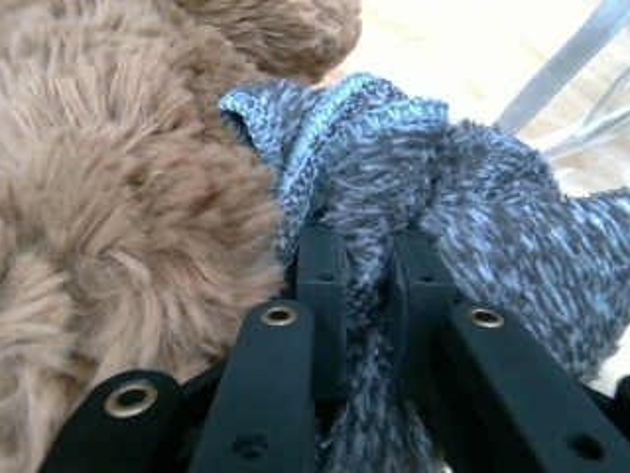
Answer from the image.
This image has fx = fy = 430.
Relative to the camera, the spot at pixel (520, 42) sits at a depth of 0.277 m.
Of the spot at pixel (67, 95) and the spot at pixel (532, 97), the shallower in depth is the spot at pixel (67, 95).
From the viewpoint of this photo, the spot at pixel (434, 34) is 0.273 m away.
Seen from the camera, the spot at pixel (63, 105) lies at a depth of 0.103 m.
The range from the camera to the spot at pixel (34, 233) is 0.090 m.
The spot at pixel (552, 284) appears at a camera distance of 0.103 m.
